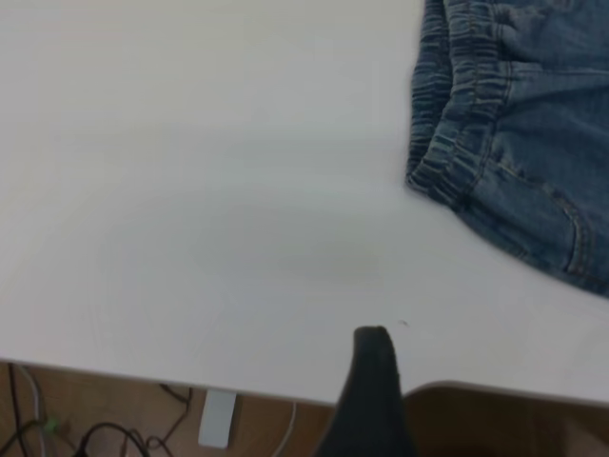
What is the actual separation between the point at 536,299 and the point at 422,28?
25.7cm

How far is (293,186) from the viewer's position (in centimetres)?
44.9

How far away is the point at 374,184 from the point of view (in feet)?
1.47

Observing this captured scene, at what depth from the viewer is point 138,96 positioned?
1.644 feet

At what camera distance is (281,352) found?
1.255 feet

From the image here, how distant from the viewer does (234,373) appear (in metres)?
0.38

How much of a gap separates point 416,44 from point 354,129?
0.11 metres

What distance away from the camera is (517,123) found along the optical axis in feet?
1.46

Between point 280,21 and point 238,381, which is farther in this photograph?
point 280,21

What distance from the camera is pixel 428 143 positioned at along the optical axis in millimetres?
455

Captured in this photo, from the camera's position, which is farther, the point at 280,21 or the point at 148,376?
the point at 280,21

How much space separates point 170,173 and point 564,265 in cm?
29.8

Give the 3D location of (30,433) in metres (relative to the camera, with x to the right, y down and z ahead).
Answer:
(-0.547, 0.388, 1.151)

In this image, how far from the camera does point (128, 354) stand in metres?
0.38

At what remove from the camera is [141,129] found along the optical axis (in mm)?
482

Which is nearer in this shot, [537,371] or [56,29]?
[537,371]

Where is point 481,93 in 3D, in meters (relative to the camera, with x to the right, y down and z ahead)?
(0.132, -0.110, 0.453)

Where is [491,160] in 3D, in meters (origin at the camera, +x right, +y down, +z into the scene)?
(0.134, -0.056, 0.434)

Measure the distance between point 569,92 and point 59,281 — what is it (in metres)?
0.41

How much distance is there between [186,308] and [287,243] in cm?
8.5

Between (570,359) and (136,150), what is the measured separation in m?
0.35
